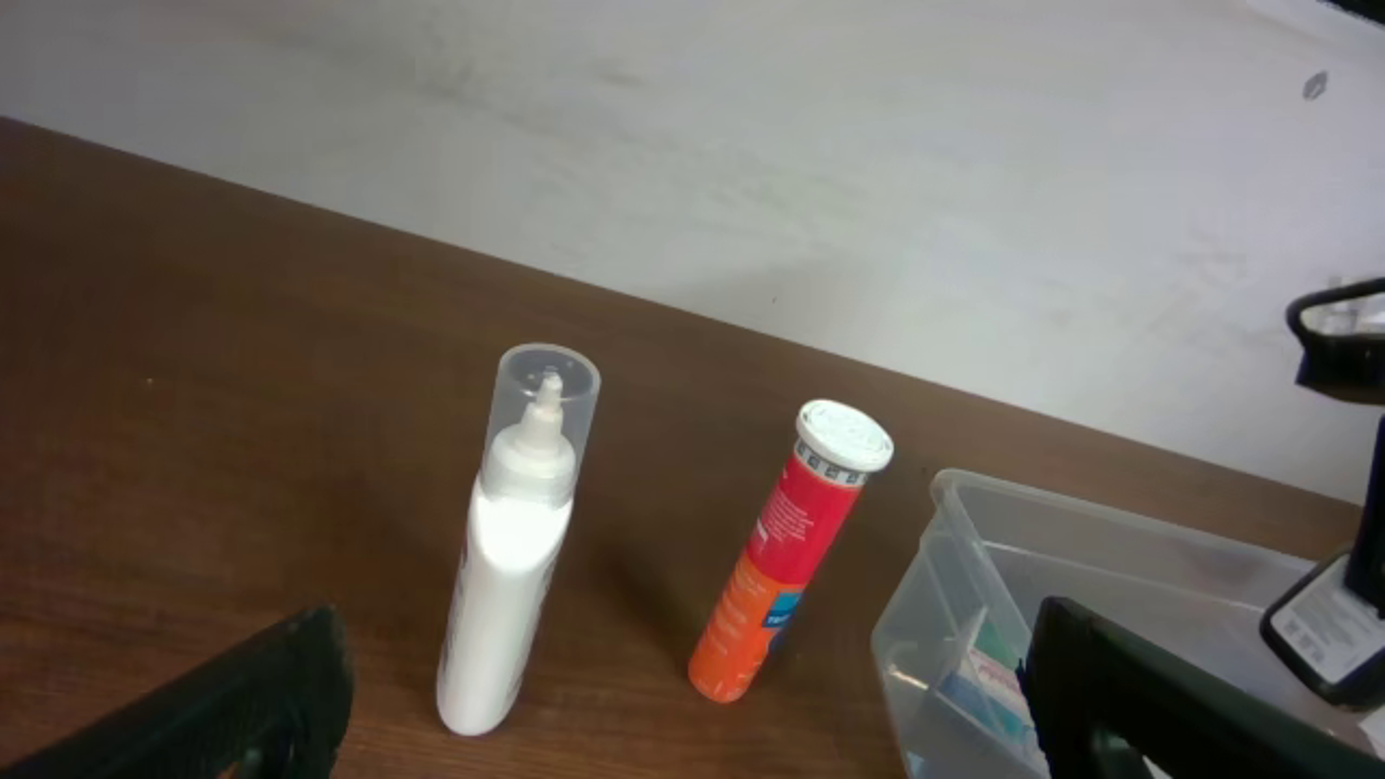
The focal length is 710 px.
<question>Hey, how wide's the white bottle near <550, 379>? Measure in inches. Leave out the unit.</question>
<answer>1.0</answer>
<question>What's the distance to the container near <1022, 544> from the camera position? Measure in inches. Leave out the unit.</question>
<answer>12.9</answer>
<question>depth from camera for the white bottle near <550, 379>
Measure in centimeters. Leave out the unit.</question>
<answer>20.0</answer>
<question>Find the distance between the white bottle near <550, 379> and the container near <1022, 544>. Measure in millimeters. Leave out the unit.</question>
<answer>244</answer>
